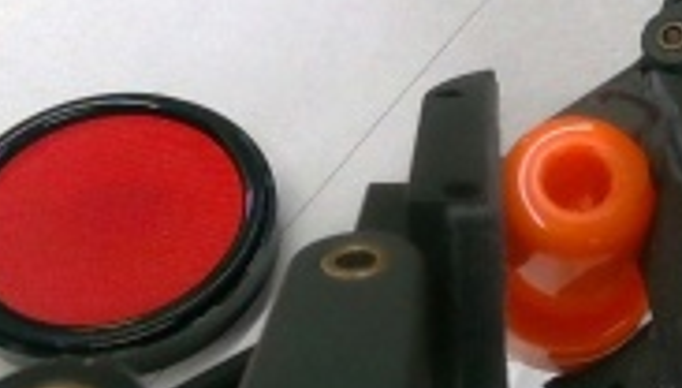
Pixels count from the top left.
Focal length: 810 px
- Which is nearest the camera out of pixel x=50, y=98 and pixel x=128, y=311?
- Pretty sure it's pixel x=128, y=311.
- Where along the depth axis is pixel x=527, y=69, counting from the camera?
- Its depth is about 22.6cm.
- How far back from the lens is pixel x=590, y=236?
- About 9.5cm.
